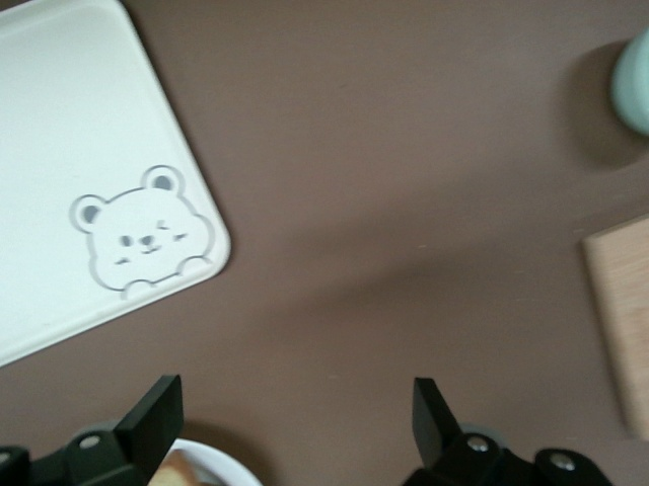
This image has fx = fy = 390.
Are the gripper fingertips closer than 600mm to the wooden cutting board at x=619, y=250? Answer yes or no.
yes
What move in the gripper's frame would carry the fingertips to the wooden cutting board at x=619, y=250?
right by 310mm, then up by 27mm, then forward by 233mm
